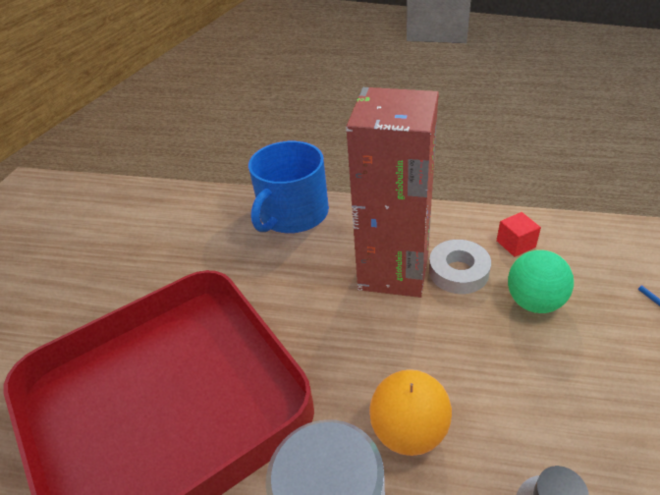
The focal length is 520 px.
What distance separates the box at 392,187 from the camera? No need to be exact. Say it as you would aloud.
Forty-seven centimetres.

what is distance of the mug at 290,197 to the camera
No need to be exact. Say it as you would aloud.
Sixty-two centimetres.

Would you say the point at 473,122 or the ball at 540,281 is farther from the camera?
The point at 473,122.

